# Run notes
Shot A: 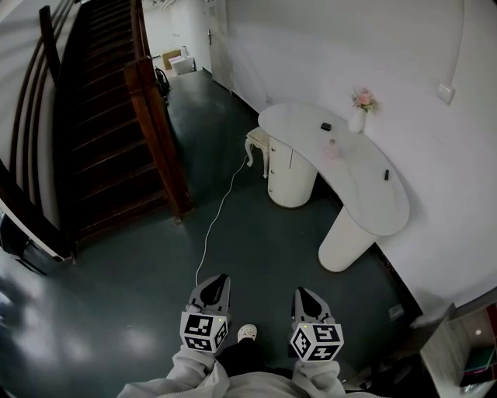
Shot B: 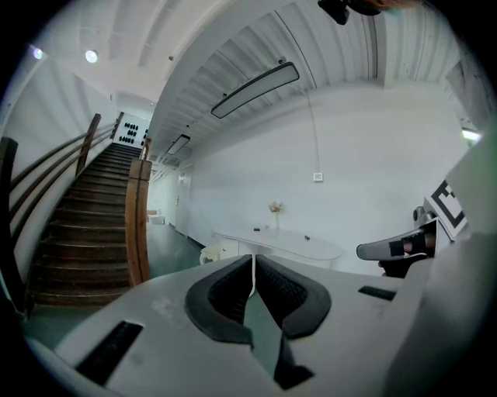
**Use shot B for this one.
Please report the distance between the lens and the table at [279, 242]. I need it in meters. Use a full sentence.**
The distance from the camera to the table at [279, 242] is 0.85 metres.

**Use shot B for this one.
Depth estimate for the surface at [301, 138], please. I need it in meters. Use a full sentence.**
Along the camera's viewing axis, the surface at [301, 138] is 1.21 metres out.

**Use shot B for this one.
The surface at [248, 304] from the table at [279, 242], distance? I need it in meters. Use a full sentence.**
The actual distance between the surface at [248, 304] and the table at [279, 242] is close to 0.78 metres.

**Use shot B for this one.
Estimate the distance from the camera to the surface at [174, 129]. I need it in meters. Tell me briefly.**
The surface at [174, 129] sits 2.12 metres from the camera.

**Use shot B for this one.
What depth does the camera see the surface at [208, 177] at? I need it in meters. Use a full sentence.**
Measured from the camera, the surface at [208, 177] is 2.32 metres away.

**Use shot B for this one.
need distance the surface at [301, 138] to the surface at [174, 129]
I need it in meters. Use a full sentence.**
The distance separating the surface at [301, 138] and the surface at [174, 129] is roughly 2.58 metres.

